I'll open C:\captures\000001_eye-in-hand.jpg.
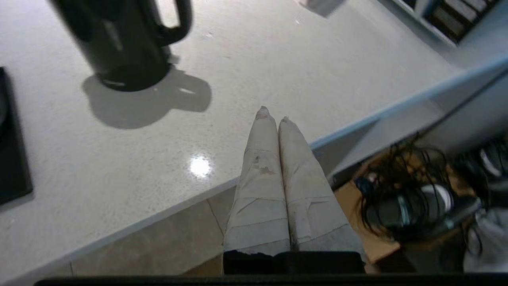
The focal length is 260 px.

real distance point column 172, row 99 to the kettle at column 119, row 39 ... 12 centimetres.
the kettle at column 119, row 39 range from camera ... 34 centimetres.
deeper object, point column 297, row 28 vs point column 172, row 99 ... Point column 297, row 28.
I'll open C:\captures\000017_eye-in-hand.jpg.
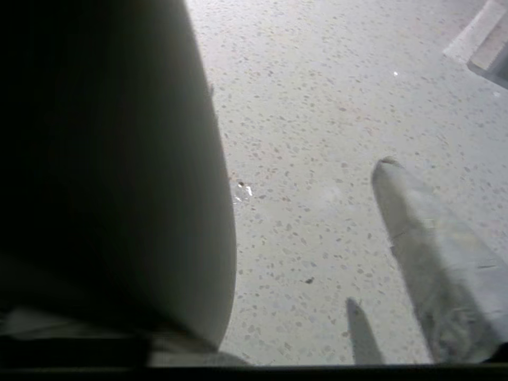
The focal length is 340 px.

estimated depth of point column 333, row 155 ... 23 centimetres.
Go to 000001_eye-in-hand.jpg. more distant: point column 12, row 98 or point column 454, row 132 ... Point column 454, row 132.
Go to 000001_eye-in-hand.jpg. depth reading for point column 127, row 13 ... 32 centimetres.
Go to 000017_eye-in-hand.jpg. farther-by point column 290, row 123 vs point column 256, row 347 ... 7 centimetres.
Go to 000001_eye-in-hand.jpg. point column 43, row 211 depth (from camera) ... 33 centimetres.
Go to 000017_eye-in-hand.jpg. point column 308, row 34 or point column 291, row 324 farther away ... Point column 308, row 34.
